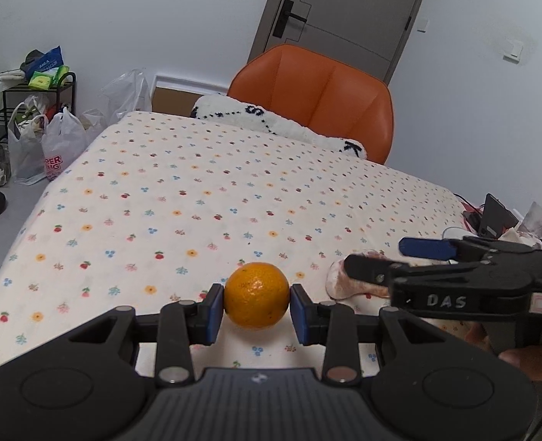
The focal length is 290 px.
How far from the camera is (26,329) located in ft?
0.373

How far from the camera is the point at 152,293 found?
172 mm

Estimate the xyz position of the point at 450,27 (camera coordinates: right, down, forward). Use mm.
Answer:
(966, -1019, 1033)

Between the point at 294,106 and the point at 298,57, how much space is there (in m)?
0.154

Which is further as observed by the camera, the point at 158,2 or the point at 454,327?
the point at 158,2

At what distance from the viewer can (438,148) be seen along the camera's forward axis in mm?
1184

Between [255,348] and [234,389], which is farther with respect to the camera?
[255,348]

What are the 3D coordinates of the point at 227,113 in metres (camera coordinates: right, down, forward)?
(-0.107, -0.271, 0.683)

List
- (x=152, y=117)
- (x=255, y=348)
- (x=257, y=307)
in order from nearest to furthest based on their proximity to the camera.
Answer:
(x=257, y=307) < (x=255, y=348) < (x=152, y=117)

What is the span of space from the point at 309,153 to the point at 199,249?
0.963 feet

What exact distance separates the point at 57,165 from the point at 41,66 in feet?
2.132

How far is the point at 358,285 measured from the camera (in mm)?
220

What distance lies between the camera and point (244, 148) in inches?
15.34

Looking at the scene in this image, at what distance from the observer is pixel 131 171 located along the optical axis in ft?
0.873

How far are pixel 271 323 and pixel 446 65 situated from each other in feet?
5.141

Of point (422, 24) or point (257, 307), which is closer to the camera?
point (257, 307)

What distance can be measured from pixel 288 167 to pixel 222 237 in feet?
0.592

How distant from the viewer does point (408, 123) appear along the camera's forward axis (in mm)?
1394

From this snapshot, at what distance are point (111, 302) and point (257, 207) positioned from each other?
17.0 cm

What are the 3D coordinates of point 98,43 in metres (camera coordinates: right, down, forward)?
(-0.955, -0.998, 1.162)

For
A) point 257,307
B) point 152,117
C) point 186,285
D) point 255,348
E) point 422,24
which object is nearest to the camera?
point 257,307

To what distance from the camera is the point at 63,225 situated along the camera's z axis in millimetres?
183

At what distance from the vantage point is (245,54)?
139.3 cm
